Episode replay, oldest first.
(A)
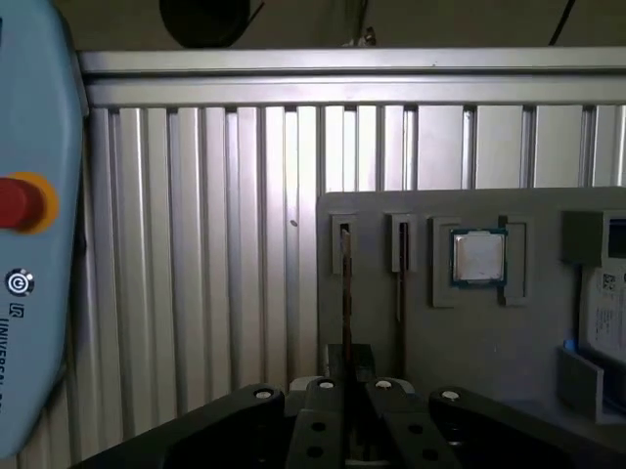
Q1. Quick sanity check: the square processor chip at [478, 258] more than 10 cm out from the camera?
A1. yes

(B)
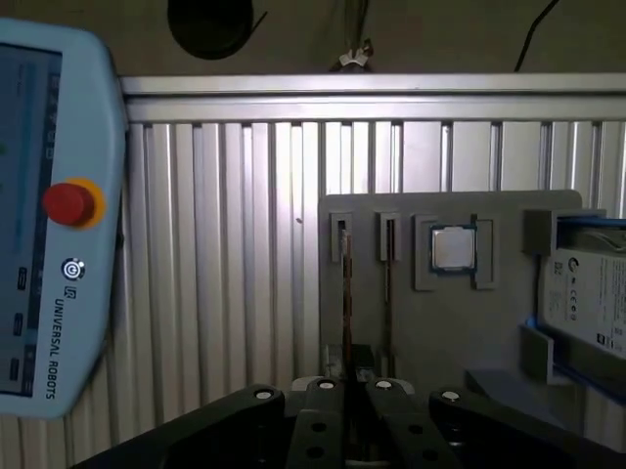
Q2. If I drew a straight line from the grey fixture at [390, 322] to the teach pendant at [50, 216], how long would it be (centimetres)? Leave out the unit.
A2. 25.9

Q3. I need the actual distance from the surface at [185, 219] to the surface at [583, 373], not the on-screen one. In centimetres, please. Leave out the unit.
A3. 30.8

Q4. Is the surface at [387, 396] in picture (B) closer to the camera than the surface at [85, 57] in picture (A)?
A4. yes

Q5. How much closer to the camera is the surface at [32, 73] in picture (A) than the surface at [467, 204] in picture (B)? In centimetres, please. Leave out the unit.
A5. 7.8

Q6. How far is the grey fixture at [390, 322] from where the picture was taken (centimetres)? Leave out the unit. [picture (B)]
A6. 30.8

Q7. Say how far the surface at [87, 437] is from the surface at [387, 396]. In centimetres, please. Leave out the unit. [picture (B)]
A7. 33.2

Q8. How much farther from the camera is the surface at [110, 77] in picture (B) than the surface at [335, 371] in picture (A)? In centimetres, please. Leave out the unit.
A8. 13.8

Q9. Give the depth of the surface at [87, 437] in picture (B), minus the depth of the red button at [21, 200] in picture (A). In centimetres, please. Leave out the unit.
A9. 11.6

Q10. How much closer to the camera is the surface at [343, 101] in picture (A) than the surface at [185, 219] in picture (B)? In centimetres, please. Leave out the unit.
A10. 5.7

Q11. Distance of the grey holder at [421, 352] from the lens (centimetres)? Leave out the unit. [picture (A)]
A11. 26.1

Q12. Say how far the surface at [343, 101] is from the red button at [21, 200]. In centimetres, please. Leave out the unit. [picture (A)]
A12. 20.0

